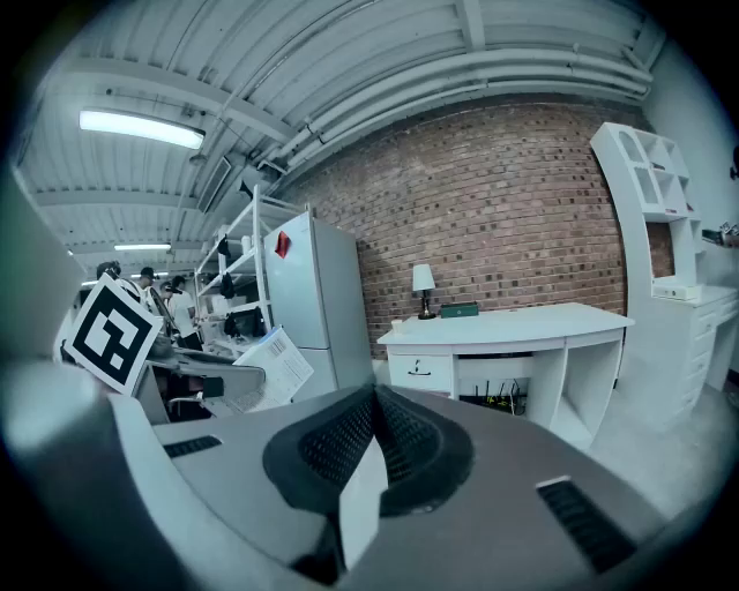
Q: Based on this photo, what's the distance between the surface at [416, 173] and the surface at [313, 191]?
A: 1.25 metres
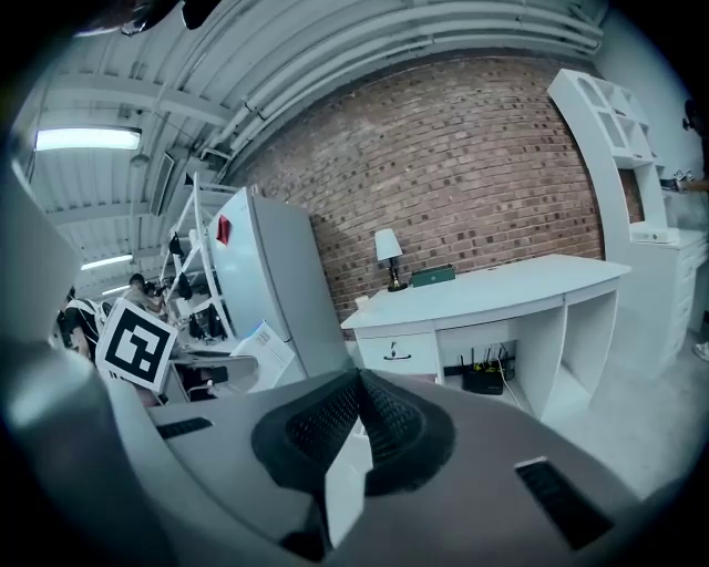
Q: Based on this photo, what's the distance between the surface at [463, 354] and the surface at [352, 317]?
A: 0.94 metres
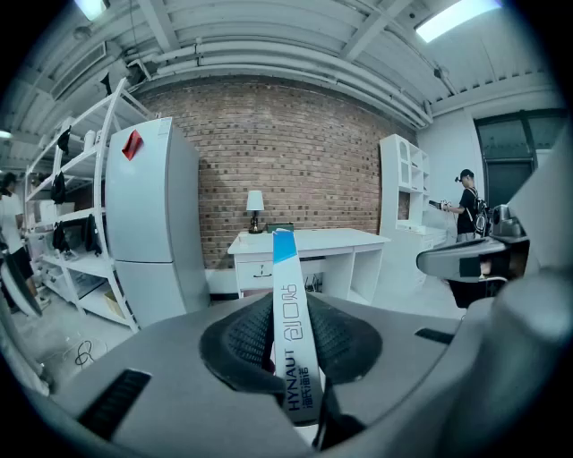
Q: Based on this photo, what's the distance between the surface at [346, 207] and the surface at [334, 245]?
A: 0.94 metres
